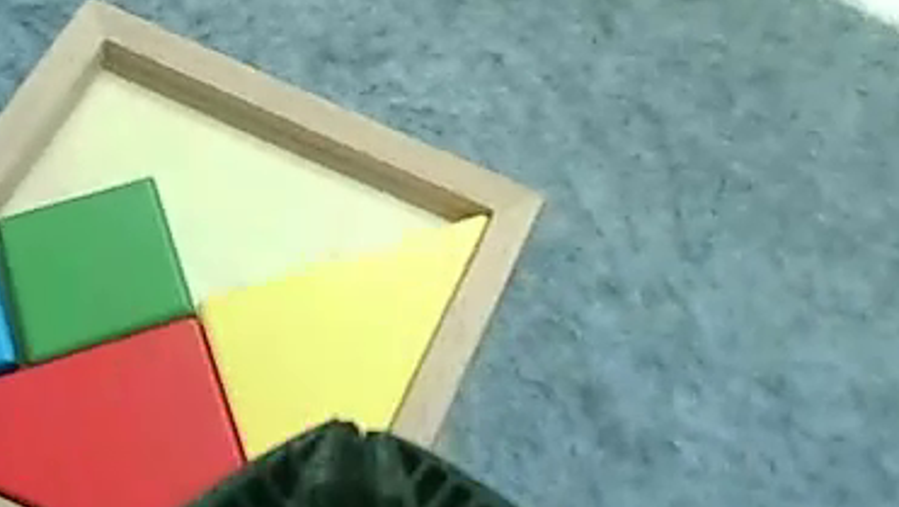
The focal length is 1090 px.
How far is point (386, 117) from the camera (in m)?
0.265
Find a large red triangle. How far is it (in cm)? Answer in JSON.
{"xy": [107, 435], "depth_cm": 21.6}
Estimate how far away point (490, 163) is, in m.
0.263
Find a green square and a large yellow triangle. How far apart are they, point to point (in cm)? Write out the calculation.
Green square: at (93, 270), depth ~ 22.8 cm
Large yellow triangle: at (323, 343), depth ~ 22.9 cm
Gap across the image ~ 5.0 cm
Depth gap = 22.9 - 22.8 = 0.1 cm
Straight-line distance = sqrt(gap across the image**2 + depth gap**2) = sqrt(5.0**2 + 0.1**2) = 5.0 cm
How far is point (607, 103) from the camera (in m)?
0.274
